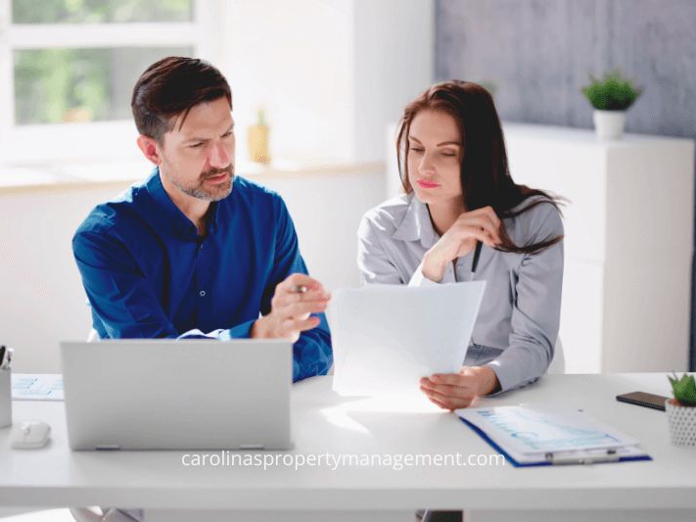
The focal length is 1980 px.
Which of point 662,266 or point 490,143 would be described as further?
point 662,266

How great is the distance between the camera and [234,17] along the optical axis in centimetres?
895

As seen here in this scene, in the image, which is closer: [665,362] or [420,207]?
[420,207]

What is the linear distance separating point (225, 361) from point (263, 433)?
0.60 ft

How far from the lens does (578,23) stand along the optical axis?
24.6 feet

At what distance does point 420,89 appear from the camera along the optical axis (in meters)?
8.77

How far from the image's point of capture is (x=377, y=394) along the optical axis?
12.6 feet

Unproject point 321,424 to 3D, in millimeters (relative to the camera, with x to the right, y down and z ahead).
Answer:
(-49, 303, 3660)

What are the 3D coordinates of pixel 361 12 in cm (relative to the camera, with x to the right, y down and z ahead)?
(6, -105, 837)

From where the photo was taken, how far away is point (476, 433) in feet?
11.7

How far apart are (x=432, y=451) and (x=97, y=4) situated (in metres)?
5.46

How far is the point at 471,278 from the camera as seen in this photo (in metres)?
4.57

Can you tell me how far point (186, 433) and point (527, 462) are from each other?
58 centimetres

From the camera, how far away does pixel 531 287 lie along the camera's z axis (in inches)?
173

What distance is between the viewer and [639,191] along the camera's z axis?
6671 millimetres

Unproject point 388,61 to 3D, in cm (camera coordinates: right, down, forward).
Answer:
(17, -87, 858)

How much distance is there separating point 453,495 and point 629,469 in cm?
34

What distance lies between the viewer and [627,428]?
11.9 ft

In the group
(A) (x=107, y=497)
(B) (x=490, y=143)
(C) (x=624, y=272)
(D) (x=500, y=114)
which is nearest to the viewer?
(A) (x=107, y=497)

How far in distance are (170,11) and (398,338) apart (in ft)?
17.7

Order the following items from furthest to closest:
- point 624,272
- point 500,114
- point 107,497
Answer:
1. point 500,114
2. point 624,272
3. point 107,497

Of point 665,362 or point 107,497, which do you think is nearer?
point 107,497

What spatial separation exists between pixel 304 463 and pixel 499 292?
1.31m
